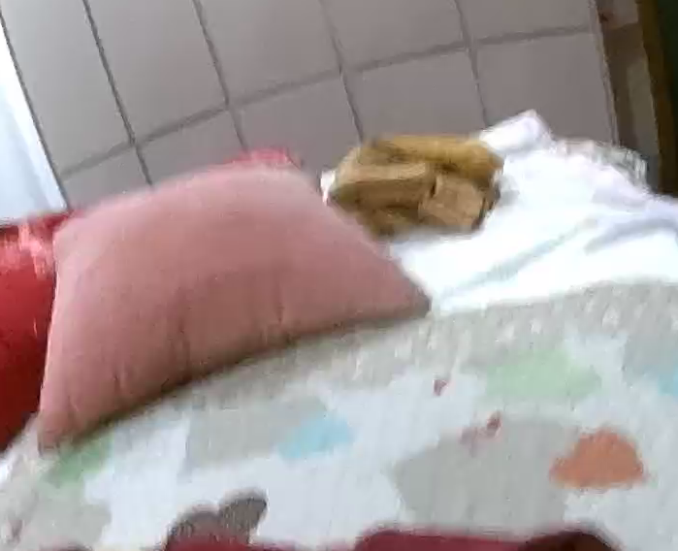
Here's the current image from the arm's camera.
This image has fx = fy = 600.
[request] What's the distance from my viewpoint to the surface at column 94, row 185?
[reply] 2344 mm
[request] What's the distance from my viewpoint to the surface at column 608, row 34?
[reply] 2186 mm
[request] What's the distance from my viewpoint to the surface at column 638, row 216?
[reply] 675 mm
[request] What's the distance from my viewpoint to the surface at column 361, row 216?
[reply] 864 mm
